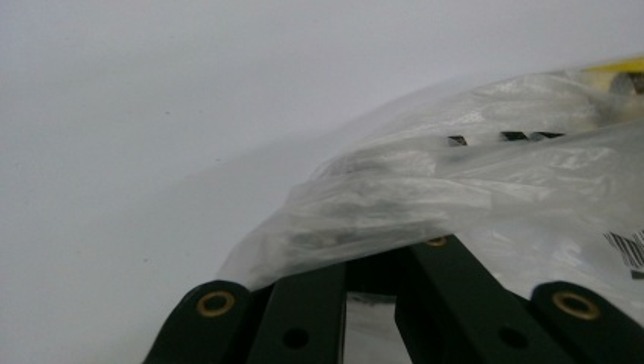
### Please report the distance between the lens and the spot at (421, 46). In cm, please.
14.6cm

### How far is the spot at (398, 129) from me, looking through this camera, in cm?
11.7cm

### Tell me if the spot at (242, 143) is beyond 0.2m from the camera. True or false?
false

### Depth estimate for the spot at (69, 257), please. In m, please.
0.097m

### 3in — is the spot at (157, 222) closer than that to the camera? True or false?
false

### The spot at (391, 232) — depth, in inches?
3.0in

